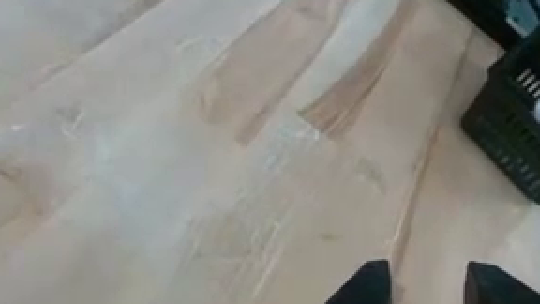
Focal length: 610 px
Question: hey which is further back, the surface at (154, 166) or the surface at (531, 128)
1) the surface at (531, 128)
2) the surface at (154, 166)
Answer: 1)

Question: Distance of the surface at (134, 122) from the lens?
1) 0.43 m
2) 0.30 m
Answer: 2)

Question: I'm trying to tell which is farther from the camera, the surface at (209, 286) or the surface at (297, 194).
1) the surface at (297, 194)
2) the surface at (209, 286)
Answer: 1)

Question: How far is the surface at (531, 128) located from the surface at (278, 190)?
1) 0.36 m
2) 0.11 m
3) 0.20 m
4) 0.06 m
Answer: 3)

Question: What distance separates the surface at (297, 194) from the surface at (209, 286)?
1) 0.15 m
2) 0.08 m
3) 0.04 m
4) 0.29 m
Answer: 2)

